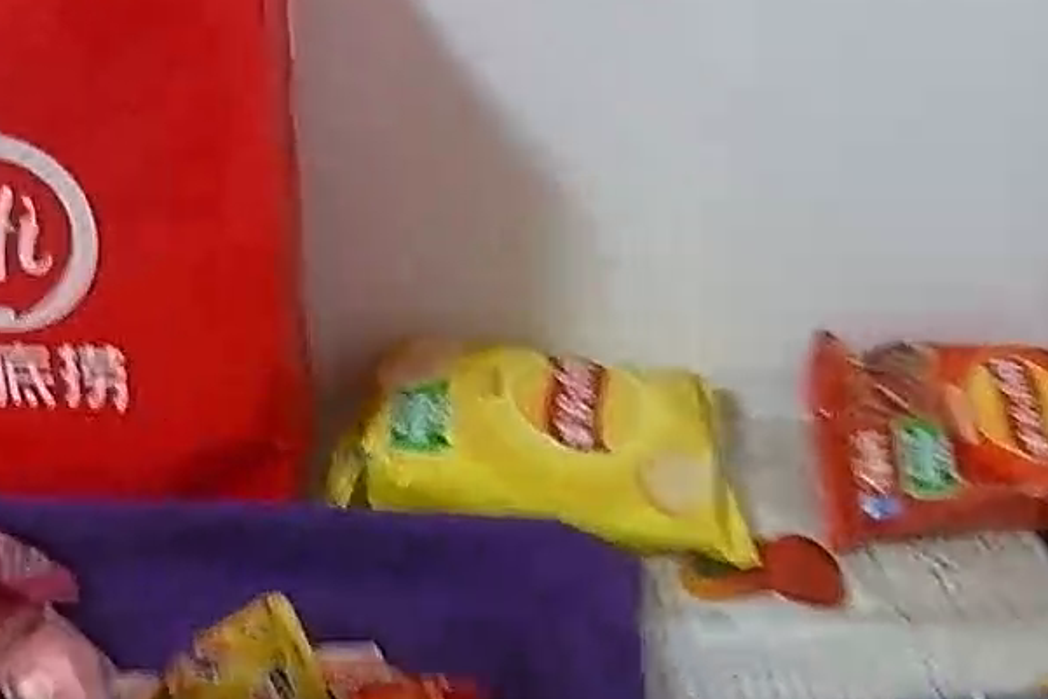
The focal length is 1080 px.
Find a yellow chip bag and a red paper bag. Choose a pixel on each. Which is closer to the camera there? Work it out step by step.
Yellow chip bag: pixel (464, 431), depth ≈ 48.0 cm
Red paper bag: pixel (9, 131), depth ≈ 36.2 cm
Comparison: 36.2 < 48.0
Closer: red paper bag
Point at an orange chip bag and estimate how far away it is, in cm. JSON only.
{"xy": [939, 438], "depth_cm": 49.8}
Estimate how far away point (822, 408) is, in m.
0.531
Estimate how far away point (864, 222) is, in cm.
51.7
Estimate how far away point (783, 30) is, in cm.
45.3
